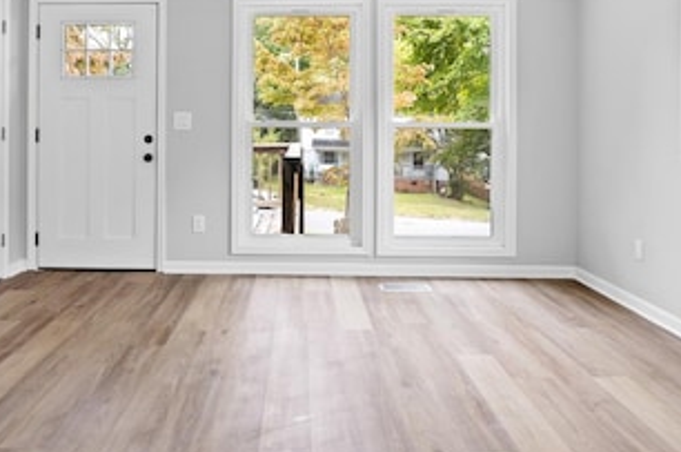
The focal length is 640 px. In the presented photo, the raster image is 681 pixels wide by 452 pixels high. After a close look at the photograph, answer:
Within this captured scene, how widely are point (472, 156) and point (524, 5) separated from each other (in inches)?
47.4

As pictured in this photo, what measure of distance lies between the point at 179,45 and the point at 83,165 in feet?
3.91

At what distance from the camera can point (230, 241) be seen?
4944mm

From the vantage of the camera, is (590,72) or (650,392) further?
(590,72)

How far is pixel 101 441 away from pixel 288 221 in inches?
113

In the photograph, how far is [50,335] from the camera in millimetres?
3472

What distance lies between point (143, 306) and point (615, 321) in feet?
9.33

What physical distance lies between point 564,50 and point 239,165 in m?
2.61

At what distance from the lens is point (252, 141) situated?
16.1ft

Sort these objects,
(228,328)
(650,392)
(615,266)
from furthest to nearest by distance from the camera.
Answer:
(615,266)
(228,328)
(650,392)

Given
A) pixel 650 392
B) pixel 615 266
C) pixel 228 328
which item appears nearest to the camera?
pixel 650 392

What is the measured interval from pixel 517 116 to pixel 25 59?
12.4 feet

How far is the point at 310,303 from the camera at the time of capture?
13.9 feet

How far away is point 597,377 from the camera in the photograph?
3134 mm

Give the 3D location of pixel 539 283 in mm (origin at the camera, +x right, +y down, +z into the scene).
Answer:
(1430, 388, 4913)

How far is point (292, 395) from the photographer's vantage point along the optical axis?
9.25 feet

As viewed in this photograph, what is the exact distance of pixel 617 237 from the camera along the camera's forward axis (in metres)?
4.48

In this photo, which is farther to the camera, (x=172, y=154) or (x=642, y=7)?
(x=172, y=154)

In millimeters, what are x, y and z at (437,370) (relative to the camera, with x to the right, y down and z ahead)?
(434, 647, 3141)

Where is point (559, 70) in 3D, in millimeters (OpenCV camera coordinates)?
(1638, -1194, 4868)

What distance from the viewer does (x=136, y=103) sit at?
15.7ft

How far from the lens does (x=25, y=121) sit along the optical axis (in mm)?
4707
